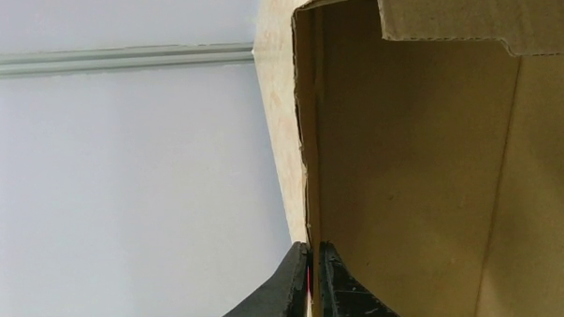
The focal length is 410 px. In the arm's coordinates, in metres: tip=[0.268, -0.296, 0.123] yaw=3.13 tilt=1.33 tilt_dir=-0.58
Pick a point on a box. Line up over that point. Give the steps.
Box: pixel (486, 135)
Where the gripper would land: (532, 226)
Gap right in the picture ≈ -0.029 m
Gap up in the picture ≈ 0.036 m
Picture right, in the arm's axes = (cos(yaw), sin(yaw)) = (cos(3.13), sin(3.13)) = (-1.000, 0.012)
Picture up, in the arm's axes = (-sin(yaw), cos(yaw)) = (-0.012, -1.000)
Move = gap right * picture right + gap up * picture up = -0.029 * (-1.000, 0.012) + 0.036 * (-0.012, -1.000) = (0.029, -0.036) m
New position = tip + move = (0.268, -0.296) + (0.029, -0.036) = (0.297, -0.332) m
Length of the move = sqrt(0.029^2 + (-0.036)^2) = 0.046 m
Lined up already (within 0.02 m)? 0.046 >= 0.02, so no
